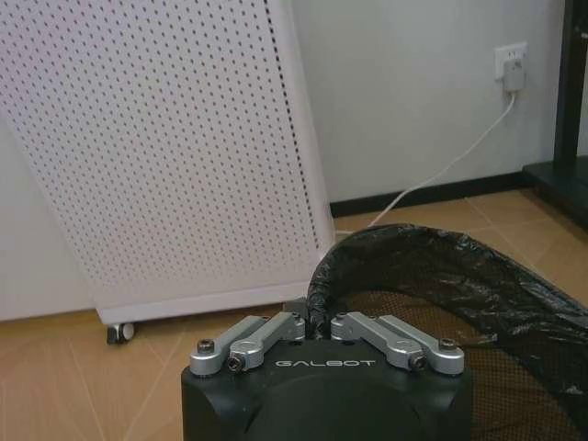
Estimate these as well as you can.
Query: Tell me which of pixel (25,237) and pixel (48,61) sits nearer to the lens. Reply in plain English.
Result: Looks like pixel (48,61).
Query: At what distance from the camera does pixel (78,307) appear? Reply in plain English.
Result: The depth is 0.893m.
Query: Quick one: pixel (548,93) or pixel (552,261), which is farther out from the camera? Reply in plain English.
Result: Pixel (548,93) sits farther back.
